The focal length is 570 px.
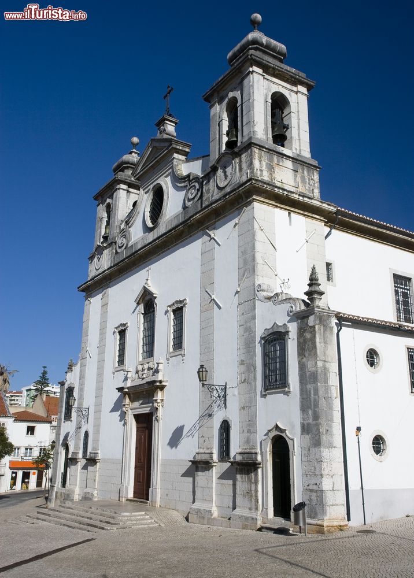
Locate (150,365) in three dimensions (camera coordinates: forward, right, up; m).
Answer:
(18.34, -1.84, -2.46)

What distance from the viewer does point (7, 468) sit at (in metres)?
46.6

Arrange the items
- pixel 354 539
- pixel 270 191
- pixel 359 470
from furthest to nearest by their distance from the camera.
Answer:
pixel 270 191
pixel 359 470
pixel 354 539

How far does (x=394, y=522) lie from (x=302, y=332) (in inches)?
178

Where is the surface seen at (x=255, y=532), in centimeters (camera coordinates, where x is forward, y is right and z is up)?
(1209, 103, -519)

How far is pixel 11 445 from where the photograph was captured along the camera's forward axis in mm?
30984

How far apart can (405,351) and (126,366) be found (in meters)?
9.75

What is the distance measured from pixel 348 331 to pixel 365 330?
625 millimetres

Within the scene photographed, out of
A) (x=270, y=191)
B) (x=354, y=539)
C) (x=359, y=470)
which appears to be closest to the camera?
(x=354, y=539)

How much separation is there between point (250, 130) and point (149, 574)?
37.9ft

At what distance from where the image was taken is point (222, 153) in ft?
53.3

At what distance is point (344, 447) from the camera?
39.3ft

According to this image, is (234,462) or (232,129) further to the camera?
(232,129)

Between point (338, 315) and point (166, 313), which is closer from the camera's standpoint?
point (338, 315)

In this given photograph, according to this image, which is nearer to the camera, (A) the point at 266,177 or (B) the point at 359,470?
(B) the point at 359,470

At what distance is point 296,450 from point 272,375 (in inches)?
72.7

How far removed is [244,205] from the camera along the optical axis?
1516cm

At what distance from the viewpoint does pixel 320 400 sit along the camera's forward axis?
1169 centimetres

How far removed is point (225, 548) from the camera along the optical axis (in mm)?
10250

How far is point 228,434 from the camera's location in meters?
14.2

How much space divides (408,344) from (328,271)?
10.5 ft

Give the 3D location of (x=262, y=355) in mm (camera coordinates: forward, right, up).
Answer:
(13422, 1318, -1578)

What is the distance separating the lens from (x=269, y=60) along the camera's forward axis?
16.6m
